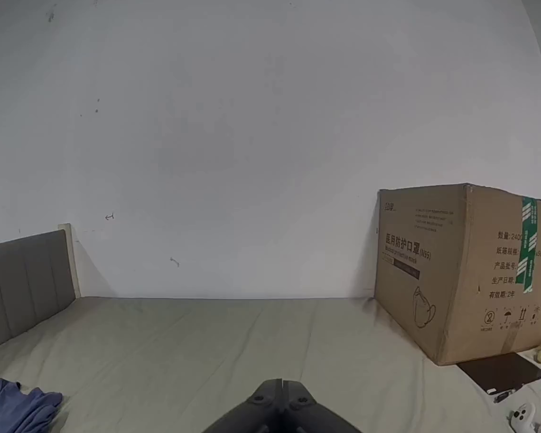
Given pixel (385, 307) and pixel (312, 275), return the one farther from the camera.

pixel (312, 275)

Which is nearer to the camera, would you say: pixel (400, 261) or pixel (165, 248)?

pixel (400, 261)

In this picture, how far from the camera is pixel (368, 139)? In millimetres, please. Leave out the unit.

1127

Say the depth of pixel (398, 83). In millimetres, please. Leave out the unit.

1102

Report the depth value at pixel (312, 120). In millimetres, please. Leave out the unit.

1133

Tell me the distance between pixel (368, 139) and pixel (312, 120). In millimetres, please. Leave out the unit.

258

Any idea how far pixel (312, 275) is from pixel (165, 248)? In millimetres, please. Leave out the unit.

679

